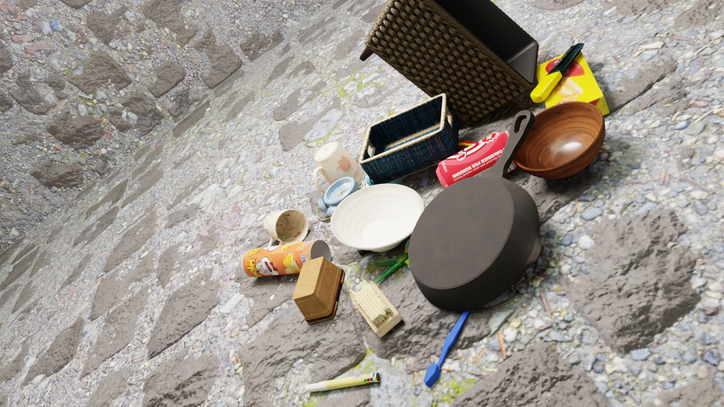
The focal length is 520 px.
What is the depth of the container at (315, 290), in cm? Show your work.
Edges: (328, 260), (308, 323)
Physical size across the line of sight ≈ 12.2 cm
Size in the image = √((328 − 308)² + (323 − 260)²) = 66 px
Depth = focal length × physical size ÷ size in the image = 520 × 12.2 ÷ 66 = 96.1 cm
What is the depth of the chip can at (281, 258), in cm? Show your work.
Edges: (241, 266), (331, 252)
Physical size across the line of sight ≈ 19.0 cm
Size in the image = √((331 − 241)² + (266 − 252)²) = 91 px
Depth = focal length × physical size ÷ size in the image = 520 × 19.0 ÷ 91 = 108.6 cm
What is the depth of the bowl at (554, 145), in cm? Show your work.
Edges: (523, 140), (603, 139)
Physical size across the line of sight ≈ 13.0 cm
Size in the image = √((603 − 523)² + (140 − 139)²) = 80 px
Depth = focal length × physical size ÷ size in the image = 520 × 13.0 ÷ 80 = 84.5 cm
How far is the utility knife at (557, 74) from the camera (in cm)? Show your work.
Edges: (581, 42), (534, 102)
Physical size across the line of sight ≈ 14.4 cm
Size in the image = √((581 − 534)² + (102 − 42)²) = 76 px
Depth = focal length × physical size ÷ size in the image = 520 × 14.4 ÷ 76 = 98.5 cm
